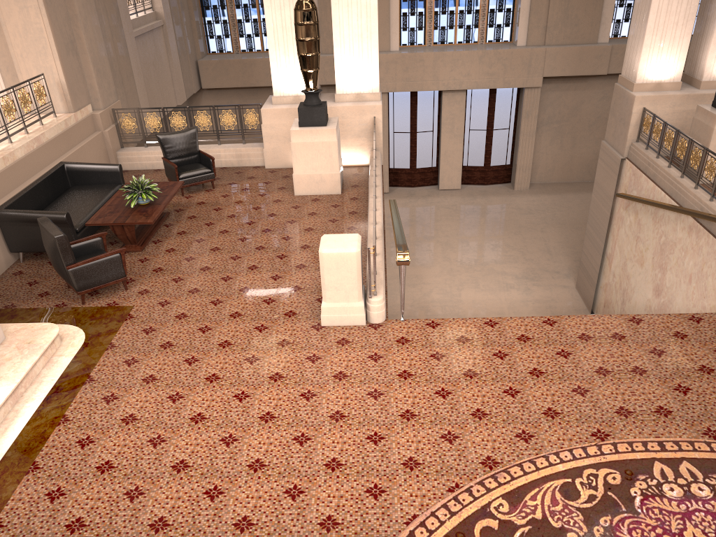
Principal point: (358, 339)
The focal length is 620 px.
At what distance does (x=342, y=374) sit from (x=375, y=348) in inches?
19.5

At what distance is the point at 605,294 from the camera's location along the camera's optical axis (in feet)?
36.5

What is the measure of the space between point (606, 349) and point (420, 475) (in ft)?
7.70

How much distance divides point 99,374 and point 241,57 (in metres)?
12.7

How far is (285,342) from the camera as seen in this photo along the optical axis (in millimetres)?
5889

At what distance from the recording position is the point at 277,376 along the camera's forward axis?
17.9 feet

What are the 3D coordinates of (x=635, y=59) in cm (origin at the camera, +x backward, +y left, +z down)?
(-974, -440, -443)

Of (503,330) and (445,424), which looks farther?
(503,330)

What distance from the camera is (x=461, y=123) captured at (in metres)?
16.5

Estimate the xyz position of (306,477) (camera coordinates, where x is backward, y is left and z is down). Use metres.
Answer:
(-4.41, 0.37, 0.99)

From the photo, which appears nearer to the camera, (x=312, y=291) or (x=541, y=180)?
(x=312, y=291)

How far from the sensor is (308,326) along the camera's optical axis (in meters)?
6.12

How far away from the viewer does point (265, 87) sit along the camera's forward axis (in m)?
16.6

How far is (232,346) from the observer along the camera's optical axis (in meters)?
5.87

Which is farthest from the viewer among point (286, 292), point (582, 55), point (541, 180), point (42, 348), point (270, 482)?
point (541, 180)

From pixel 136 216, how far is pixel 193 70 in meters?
9.69

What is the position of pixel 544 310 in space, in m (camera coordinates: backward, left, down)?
(-11.90, -3.60, -0.55)

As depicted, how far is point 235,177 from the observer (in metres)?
10.0

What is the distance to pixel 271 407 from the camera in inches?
200

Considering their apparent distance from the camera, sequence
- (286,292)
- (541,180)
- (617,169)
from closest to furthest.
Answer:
1. (286,292)
2. (617,169)
3. (541,180)

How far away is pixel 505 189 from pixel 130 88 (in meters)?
10.3

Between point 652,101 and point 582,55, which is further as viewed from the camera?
point 582,55

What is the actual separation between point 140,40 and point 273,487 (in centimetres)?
1145
